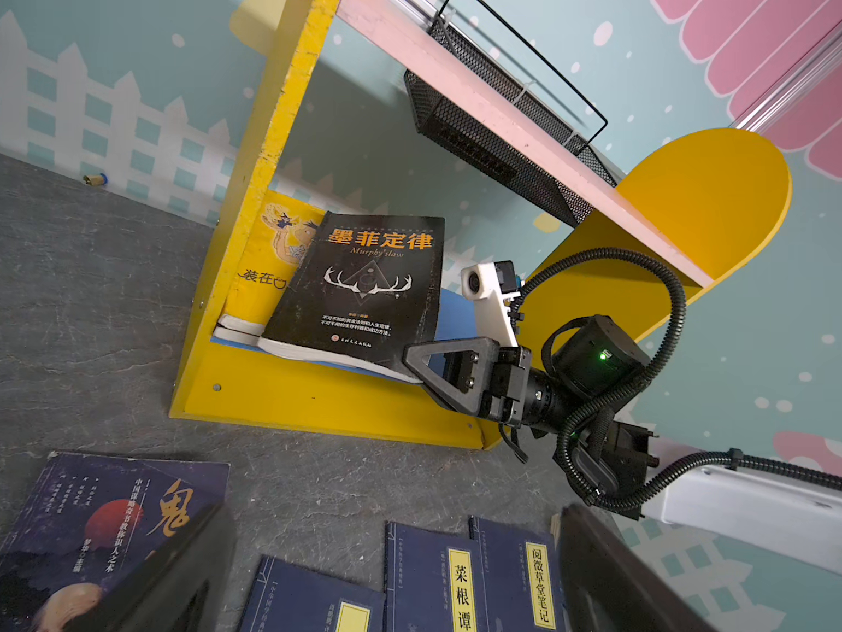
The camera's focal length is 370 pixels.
Q: Could you work out how far sideways the hand has to go to line up with the black book at (x=362, y=294)?
A: 2.5 centimetres to the left
Q: Please estimate how far the black book at (x=362, y=294) lies ahead of the gripper tips along its pointing axis.
A: 25.9 centimetres
